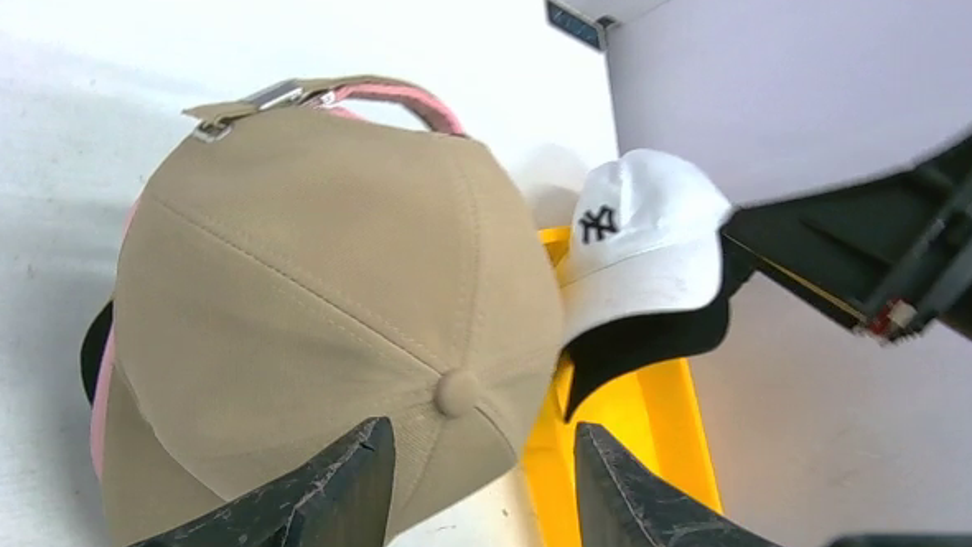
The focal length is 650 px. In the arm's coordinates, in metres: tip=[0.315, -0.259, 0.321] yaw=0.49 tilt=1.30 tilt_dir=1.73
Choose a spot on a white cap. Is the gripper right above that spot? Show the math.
White cap: pixel (651, 233)
Where the gripper would land: (239, 467)
Error right in the image: about 0.341 m
Error up in the image: about 0.221 m
Image right, in the arm's axes = (cos(yaw), sin(yaw)) = (cos(0.49), sin(0.49)) = (0.882, 0.471)
Image up, in the arm's axes = (-sin(yaw), cos(yaw)) = (-0.471, 0.882)
Move = error right * image right + error up * image up = 0.341 * (0.882, 0.471) + 0.221 * (-0.471, 0.882) = (0.197, 0.356) m
Goal = tip + move = (0.315, -0.259) + (0.197, 0.356) = (0.512, 0.097) m
Length of the move = sqrt(0.197^2 + 0.356^2) = 0.407 m
Lined up (within 0.02 m)? 0.407 >= 0.02, so no
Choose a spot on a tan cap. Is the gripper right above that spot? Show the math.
Tan cap: pixel (320, 310)
Where the gripper would land: (239, 467)
Error right in the image: about -0.001 m
Error up in the image: about 0.046 m
Image right, in the arm's axes = (cos(yaw), sin(yaw)) = (cos(0.49), sin(0.49)) = (0.882, 0.471)
Image up, in the arm's axes = (-sin(yaw), cos(yaw)) = (-0.471, 0.882)
Move = error right * image right + error up * image up = -0.001 * (0.882, 0.471) + 0.046 * (-0.471, 0.882) = (-0.023, 0.040) m
Goal = tip + move = (0.315, -0.259) + (-0.023, 0.040) = (0.292, -0.219) m
Length of the move = sqrt((-0.023)^2 + 0.040^2) = 0.046 m
Lined up (within 0.02 m)? 0.046 >= 0.02, so no
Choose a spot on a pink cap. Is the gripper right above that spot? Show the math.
Pink cap: pixel (402, 96)
Where the gripper would land: (239, 467)
Error right in the image: about 0.043 m
Error up in the image: about 0.162 m
Image right, in the arm's axes = (cos(yaw), sin(yaw)) = (cos(0.49), sin(0.49)) = (0.882, 0.471)
Image up, in the arm's axes = (-sin(yaw), cos(yaw)) = (-0.471, 0.882)
Move = error right * image right + error up * image up = 0.043 * (0.882, 0.471) + 0.162 * (-0.471, 0.882) = (-0.038, 0.163) m
Goal = tip + move = (0.315, -0.259) + (-0.038, 0.163) = (0.277, -0.096) m
Length of the move = sqrt((-0.038)^2 + 0.163^2) = 0.167 m
Lined up (within 0.02 m)? 0.167 >= 0.02, so no
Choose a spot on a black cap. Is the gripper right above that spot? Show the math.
Black cap: pixel (651, 345)
Where the gripper would land: (239, 467)
Error right in the image: about 0.315 m
Error up in the image: about 0.117 m
Image right, in the arm's axes = (cos(yaw), sin(yaw)) = (cos(0.49), sin(0.49)) = (0.882, 0.471)
Image up, in the arm's axes = (-sin(yaw), cos(yaw)) = (-0.471, 0.882)
Move = error right * image right + error up * image up = 0.315 * (0.882, 0.471) + 0.117 * (-0.471, 0.882) = (0.223, 0.252) m
Goal = tip + move = (0.315, -0.259) + (0.223, 0.252) = (0.538, -0.007) m
Length of the move = sqrt(0.223^2 + 0.252^2) = 0.337 m
Lined up (within 0.02 m)? 0.337 >= 0.02, so no
